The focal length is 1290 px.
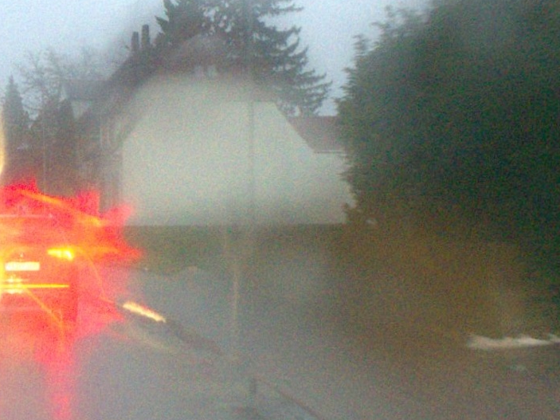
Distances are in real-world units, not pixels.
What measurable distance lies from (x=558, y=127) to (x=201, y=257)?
20.2m

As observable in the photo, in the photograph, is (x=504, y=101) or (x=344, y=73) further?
(x=344, y=73)

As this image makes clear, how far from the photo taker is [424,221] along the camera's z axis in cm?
1918

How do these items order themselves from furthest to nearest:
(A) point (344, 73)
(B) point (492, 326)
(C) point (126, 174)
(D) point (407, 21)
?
(C) point (126, 174) → (A) point (344, 73) → (D) point (407, 21) → (B) point (492, 326)

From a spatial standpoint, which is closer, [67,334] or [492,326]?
[492,326]

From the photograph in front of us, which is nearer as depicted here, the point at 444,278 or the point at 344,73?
the point at 444,278

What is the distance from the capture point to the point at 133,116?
208 feet

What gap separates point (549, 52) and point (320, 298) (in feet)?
24.7

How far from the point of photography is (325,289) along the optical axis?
854 inches

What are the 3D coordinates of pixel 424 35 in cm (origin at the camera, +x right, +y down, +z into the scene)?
(180, -209, 1661)

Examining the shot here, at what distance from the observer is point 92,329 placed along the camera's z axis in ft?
62.0

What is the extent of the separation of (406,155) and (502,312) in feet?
8.80

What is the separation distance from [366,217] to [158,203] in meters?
42.0

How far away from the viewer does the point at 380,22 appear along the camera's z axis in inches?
665

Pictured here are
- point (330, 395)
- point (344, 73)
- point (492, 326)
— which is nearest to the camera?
point (330, 395)

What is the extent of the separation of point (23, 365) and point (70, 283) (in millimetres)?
1350

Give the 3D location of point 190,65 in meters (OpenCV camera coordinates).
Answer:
(-4.41, -6.82, 63.69)

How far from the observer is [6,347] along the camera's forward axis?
18.7m

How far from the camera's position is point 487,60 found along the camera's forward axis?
1542 centimetres

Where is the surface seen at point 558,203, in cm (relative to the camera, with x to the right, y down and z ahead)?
(311, -7, 1510)

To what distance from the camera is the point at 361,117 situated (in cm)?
1953

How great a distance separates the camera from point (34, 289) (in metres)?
18.8

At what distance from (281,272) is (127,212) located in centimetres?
3840
